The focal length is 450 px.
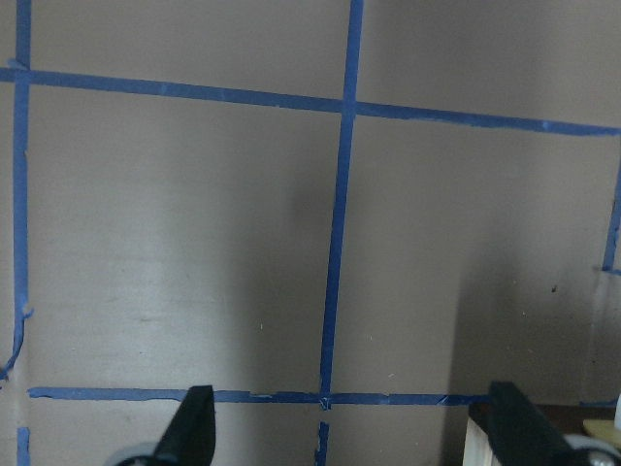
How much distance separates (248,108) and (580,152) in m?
0.278

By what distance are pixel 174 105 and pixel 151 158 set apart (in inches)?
1.71

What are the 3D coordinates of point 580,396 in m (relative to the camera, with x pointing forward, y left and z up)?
(0.411, -0.245, -0.148)

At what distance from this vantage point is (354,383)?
1.259 ft

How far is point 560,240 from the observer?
38.7cm

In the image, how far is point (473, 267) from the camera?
1.253ft

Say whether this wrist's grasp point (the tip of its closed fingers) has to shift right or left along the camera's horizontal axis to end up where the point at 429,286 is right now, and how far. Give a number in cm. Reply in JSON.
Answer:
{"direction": "right", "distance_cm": 8.6}

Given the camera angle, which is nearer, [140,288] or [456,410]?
[140,288]

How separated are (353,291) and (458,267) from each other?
0.092m

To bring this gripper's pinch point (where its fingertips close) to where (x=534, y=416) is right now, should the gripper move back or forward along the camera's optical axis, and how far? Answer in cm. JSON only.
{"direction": "back", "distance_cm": 4.0}

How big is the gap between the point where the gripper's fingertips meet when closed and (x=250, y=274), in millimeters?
212

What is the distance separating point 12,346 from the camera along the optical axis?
0.347 metres

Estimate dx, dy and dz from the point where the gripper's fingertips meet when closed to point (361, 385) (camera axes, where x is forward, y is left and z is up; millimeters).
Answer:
(224, -29, -72)

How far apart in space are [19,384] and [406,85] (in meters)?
0.384

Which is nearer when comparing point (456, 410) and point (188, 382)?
point (188, 382)

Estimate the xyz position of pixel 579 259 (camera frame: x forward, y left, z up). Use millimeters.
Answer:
(392, -233, -22)

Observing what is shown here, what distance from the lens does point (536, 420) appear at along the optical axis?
11.9 cm

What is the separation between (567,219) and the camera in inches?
15.18

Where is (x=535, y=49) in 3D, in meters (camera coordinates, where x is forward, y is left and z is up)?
(0.363, -0.179, 0.150)

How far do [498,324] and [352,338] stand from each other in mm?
129

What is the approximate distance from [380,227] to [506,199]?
0.358 feet

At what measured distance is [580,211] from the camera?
38.6 cm

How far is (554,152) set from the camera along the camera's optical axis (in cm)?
37.6

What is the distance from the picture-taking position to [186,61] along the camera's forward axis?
13.14 inches

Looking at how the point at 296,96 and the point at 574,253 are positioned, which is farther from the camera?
the point at 574,253
